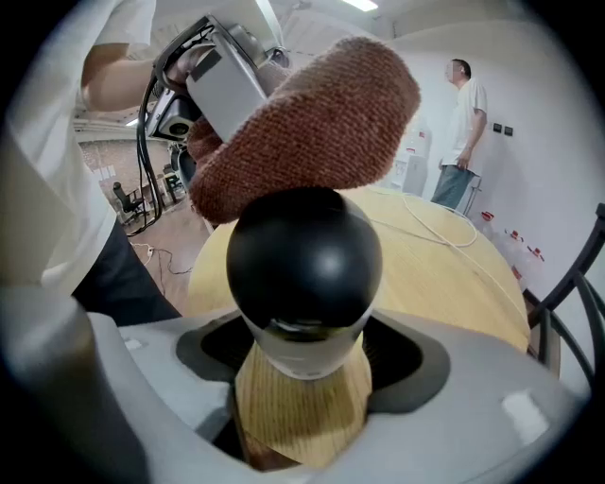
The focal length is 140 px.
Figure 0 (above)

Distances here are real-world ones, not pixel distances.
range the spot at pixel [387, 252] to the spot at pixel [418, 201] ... 10.7 inches
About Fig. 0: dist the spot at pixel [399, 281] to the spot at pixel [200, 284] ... 9.1 inches
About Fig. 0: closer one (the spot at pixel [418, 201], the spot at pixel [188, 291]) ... The spot at pixel [188, 291]
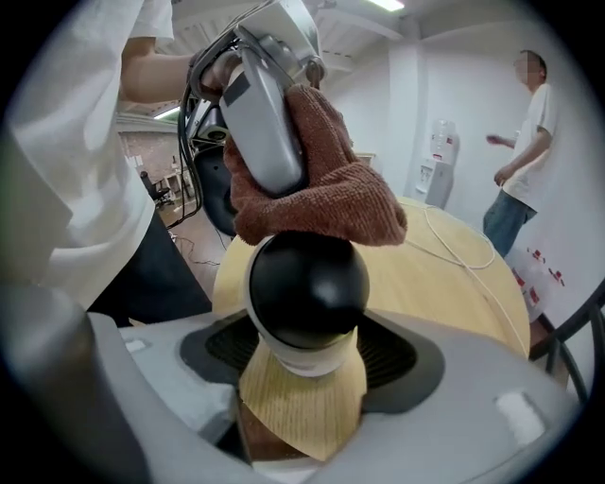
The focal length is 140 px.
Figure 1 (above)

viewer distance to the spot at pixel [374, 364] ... 3.0 inches
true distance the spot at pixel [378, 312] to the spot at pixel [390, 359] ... 1.3 inches
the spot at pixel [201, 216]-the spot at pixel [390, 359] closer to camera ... The spot at pixel [390, 359]
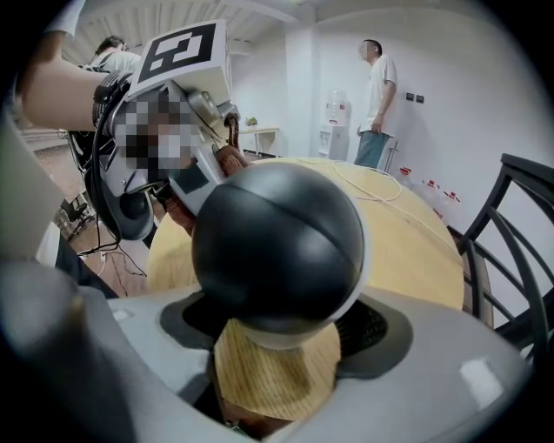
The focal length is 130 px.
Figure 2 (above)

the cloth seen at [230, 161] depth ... 3.6 inches
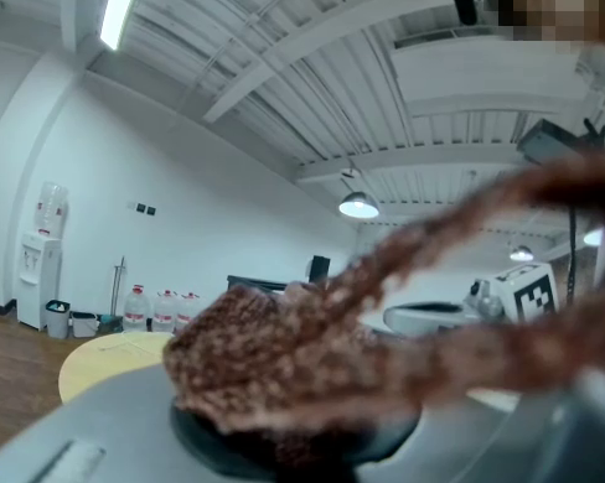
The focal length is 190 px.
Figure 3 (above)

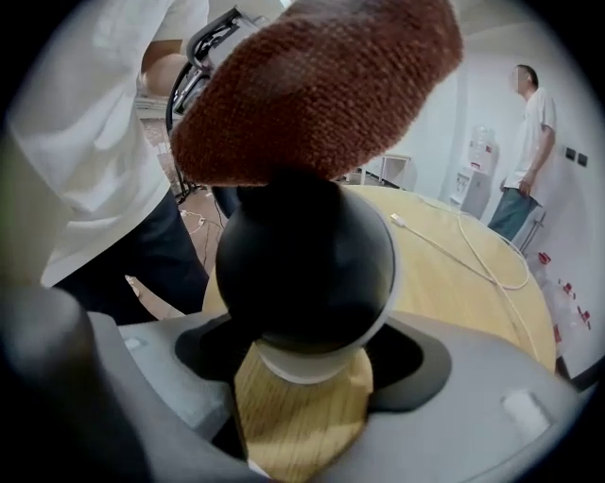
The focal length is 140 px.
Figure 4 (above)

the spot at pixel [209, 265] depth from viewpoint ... 48.9 inches
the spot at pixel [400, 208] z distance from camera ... 10.6 inches
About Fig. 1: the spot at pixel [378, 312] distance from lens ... 3.4 inches
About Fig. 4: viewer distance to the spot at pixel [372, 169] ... 117.9 inches
